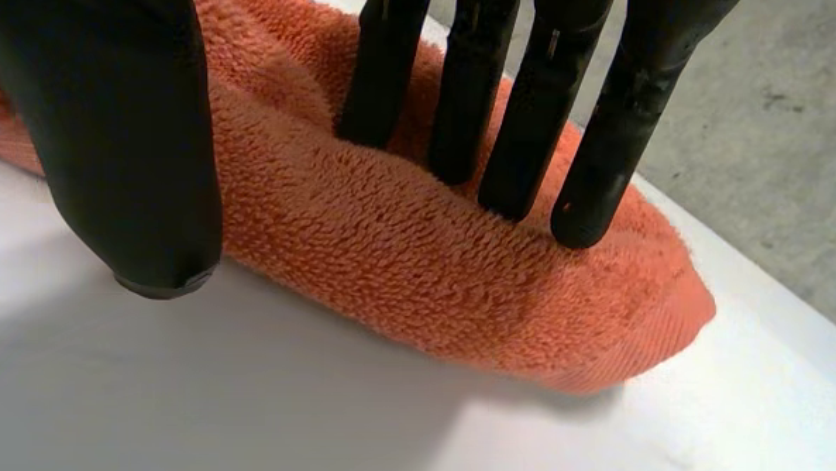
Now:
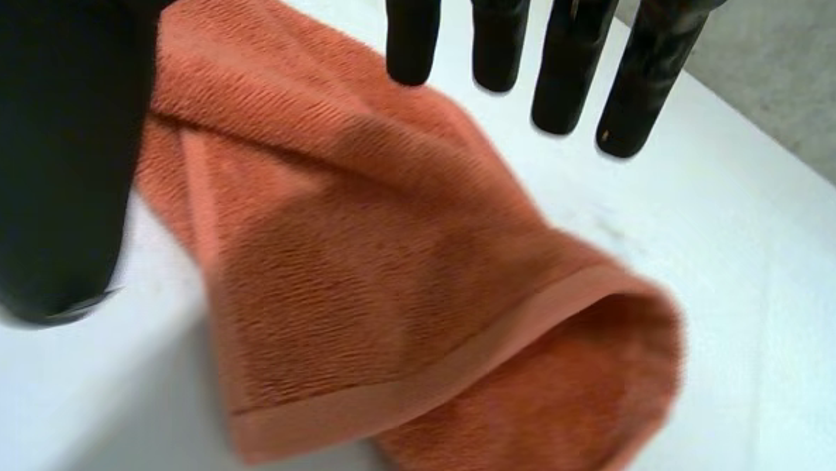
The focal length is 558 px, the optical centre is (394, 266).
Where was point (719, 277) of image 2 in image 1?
out of view
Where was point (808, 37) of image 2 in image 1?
[816, 164]
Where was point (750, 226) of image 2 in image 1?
out of view
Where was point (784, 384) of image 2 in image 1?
out of view
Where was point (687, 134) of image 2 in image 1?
[708, 285]
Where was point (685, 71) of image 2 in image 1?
[668, 197]
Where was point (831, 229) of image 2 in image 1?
out of view
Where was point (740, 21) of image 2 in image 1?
[733, 142]
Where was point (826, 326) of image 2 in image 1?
out of view
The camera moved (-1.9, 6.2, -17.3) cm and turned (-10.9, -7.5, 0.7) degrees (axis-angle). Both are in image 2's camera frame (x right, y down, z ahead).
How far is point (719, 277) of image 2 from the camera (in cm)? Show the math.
In image 1: out of view, so can't triangulate
Estimated depth ≈ 35.7 cm
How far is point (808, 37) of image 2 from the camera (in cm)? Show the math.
In image 1: (816, 164)
Lens distortion: small
Corrected for the turn = (816, 164) rotated by (10.9, 7.5, -0.7) degrees = (974, 21)
Shift in x = 974 − 808 = 166 px
Pixels from centre = 974 − 394 = 580 px
Depth = (focal length × move right − pixels from centre × move ahead) / shift = (558 × (-1.9) − 580 × (-17.3)) / 166 = (-1060.2 − (-10034)) / 166 = 8973.8 / 166 = 54.1 cm
